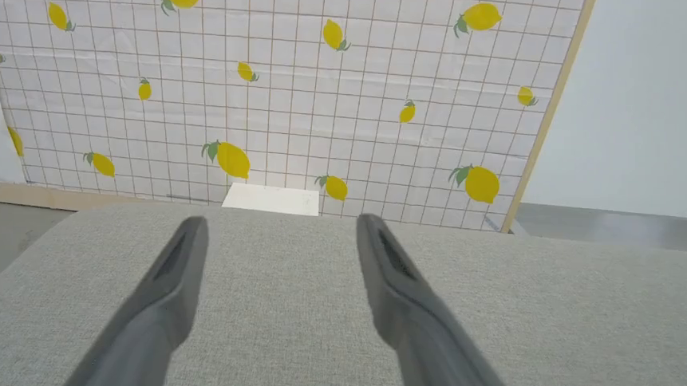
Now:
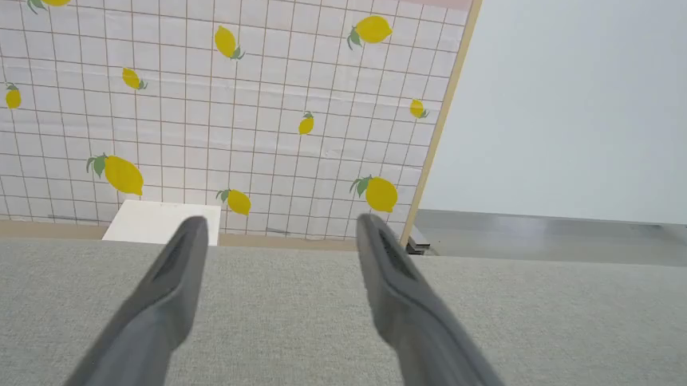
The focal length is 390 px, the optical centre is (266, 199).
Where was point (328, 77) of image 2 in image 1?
[432, 66]
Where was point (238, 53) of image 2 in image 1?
[344, 45]
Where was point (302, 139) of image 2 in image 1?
[403, 128]
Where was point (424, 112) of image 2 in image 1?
[533, 100]
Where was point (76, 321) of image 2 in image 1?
[242, 263]
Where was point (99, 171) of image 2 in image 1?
[212, 156]
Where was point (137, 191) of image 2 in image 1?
[244, 175]
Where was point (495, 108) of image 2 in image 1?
[611, 96]
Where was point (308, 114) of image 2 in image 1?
[410, 102]
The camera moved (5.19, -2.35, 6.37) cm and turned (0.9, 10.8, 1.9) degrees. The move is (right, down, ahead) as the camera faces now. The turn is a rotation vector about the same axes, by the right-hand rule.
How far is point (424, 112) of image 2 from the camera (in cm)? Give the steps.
In image 1: (533, 100)
Lens distortion: small
Without the rotation = (533, 100) rotated by (-0.9, -10.8, -1.9) degrees = (433, 109)
Shift in x = 433 − 424 = 9 px, too small to triangulate
Estimated depth ≈ 84.3 cm
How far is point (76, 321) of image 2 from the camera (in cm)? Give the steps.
In image 1: (242, 263)
Lens distortion: small
Without the rotation = (242, 263) rotated by (-0.9, -10.8, -1.9) degrees = (169, 273)
Shift in x = 169 − 76 = 93 px
Pixels from centre = 169 − 266 = -97 px
Depth = (focal length × move right − pixels from centre × move ahead) ÷ shift = (390 × 5.19 − (-97) × 6.37) ÷ 93 = (2024.1 − (-617.89)) ÷ 93 = 2641.99 ÷ 93 = 28.4 cm
